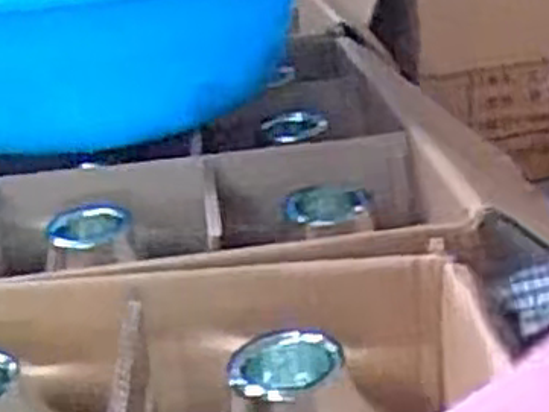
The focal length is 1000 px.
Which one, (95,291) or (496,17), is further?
(496,17)

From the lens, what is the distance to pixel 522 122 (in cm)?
147.6

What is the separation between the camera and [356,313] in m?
0.528

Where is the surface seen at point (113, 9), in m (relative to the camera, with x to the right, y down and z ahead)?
(-0.098, -0.120, 0.598)

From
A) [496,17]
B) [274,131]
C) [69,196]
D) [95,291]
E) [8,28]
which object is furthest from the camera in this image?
[496,17]

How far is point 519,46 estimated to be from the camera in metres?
1.418

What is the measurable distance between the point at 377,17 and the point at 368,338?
91.0cm

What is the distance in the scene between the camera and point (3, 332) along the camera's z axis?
0.517 metres

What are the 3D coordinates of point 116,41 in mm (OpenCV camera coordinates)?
(-100, -104, 622)

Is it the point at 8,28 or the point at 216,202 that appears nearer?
the point at 8,28

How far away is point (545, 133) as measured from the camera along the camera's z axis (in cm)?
149.1

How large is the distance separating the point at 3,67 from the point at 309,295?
0.252 metres

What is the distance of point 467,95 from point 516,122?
97mm

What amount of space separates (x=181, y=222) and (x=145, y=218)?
2.5 cm

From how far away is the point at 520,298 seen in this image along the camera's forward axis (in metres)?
0.492

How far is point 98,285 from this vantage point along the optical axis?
1.668 ft

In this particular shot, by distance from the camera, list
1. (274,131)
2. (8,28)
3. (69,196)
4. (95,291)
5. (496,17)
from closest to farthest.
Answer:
1. (95,291)
2. (8,28)
3. (69,196)
4. (274,131)
5. (496,17)

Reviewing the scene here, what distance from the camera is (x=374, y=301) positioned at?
0.525 m

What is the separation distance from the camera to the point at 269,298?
52.3 cm

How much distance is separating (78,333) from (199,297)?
6.7 centimetres

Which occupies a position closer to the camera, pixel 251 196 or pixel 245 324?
pixel 245 324

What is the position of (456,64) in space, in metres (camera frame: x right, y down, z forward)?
(0.246, -0.193, 1.388)

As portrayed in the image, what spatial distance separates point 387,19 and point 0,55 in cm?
85.2
